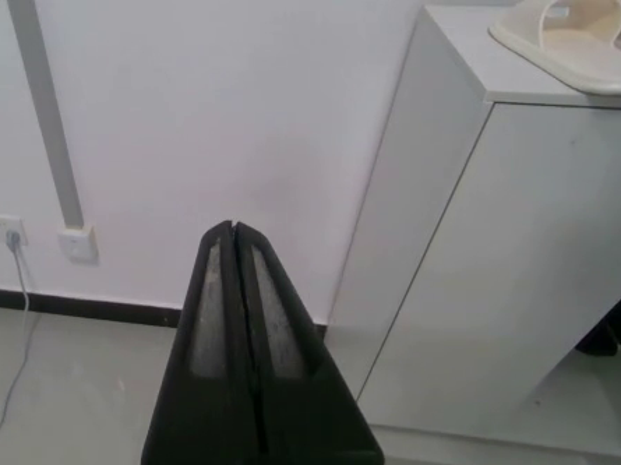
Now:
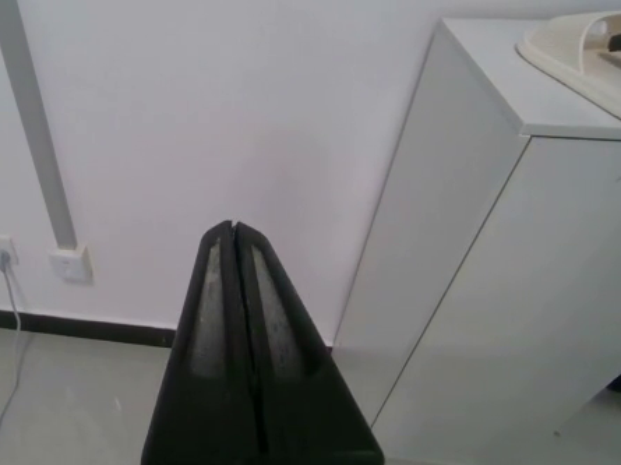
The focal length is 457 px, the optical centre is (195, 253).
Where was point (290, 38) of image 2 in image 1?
[285, 25]
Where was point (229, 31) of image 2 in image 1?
[228, 19]
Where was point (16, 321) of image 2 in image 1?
[24, 302]
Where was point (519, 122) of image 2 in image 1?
[483, 90]
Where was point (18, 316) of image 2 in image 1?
[27, 296]
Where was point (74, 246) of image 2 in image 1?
[81, 226]
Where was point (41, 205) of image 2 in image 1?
[50, 187]
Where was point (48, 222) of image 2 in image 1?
[56, 203]
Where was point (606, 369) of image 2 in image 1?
[575, 329]
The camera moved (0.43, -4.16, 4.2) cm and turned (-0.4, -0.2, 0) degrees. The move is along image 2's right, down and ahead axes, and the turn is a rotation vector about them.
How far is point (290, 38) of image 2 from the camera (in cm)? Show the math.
Same point in image 1: (285, 25)
Lens distortion: small
Without the rotation = (285, 25) rotated by (0.4, 0.2, 0) degrees = (287, 21)
Disparity in y = 21 − 38 = -17 px
Pixels from centre = 21 − 253 = -232 px
Depth = (focal length × move down − pixels from centre × move ahead) ÷ disparity = (457 × (-4.16) − (-232) × 4.2) ÷ (-17) = (-1901.12 − (-974.4)) ÷ (-17) = -926.72 ÷ (-17) = 54.5 cm
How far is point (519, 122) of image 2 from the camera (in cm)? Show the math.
Same point in image 1: (483, 90)
Lens distortion: small
Without the rotation = (483, 90) rotated by (0.4, 0.2, 0) degrees = (486, 86)
Disparity in y = 86 − 122 = -36 px
Pixels from centre = 86 − 253 = -167 px
Depth = (focal length × move down − pixels from centre × move ahead) ÷ disparity = (457 × (-4.16) − (-167) × 4.2) ÷ (-36) = (-1901.12 − (-701.4)) ÷ (-36) = -1199.72 ÷ (-36) = 33.3 cm
